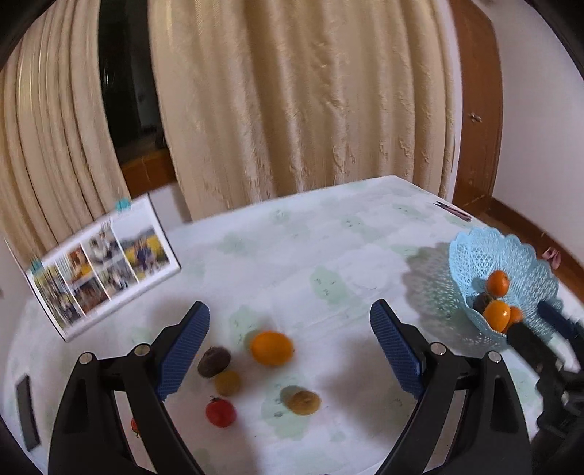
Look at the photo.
> What distance separates the spot at pixel (100, 298) from the camera?
A: 27 cm B: 13 cm
A
> How far from the spot at pixel (465, 124) is the spot at pixel (194, 208)?
A: 83 cm B: 166 cm
B
> the spot at pixel (138, 189) vs the spot at pixel (257, 230), which is further away
A: the spot at pixel (257, 230) B: the spot at pixel (138, 189)
B
> Tell me how far into the scene the spot at pixel (194, 208) sits, measured from the camera.
A: 128 cm B: 539 cm C: 62 cm D: 262 cm
C
